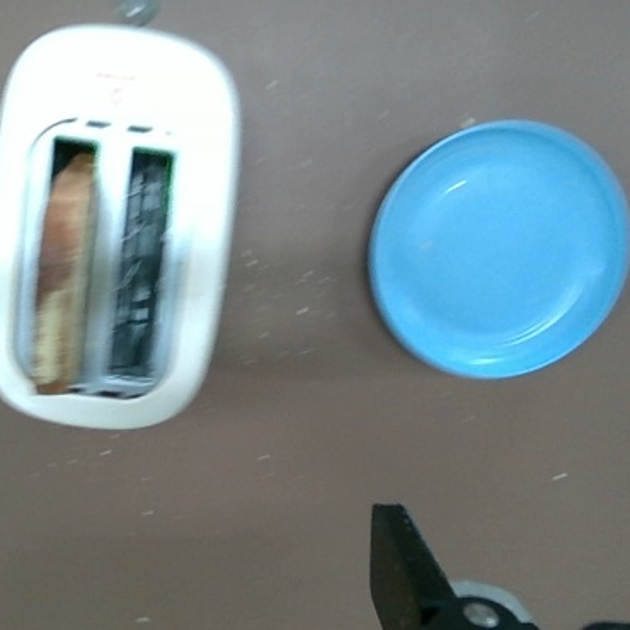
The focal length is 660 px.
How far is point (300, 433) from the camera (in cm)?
54.9
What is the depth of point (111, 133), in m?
0.35
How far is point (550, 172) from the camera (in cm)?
50.7
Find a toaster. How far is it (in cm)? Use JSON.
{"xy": [111, 234], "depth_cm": 35.9}
